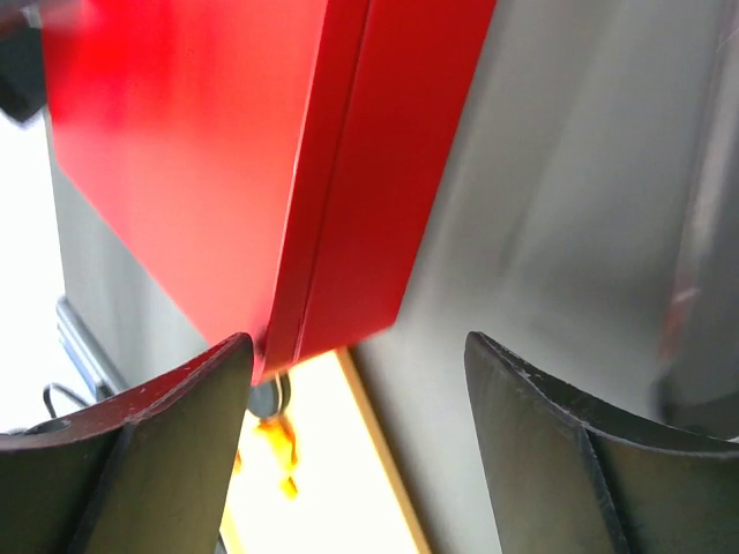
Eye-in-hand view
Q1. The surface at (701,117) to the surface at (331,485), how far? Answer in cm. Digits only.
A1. 23.6

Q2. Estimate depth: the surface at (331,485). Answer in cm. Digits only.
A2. 25.4

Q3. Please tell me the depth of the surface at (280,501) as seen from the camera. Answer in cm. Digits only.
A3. 30.2

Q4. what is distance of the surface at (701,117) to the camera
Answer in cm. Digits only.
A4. 11.0

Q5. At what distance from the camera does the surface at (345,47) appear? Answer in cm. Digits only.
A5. 11.0

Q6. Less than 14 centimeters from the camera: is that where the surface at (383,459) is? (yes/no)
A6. No

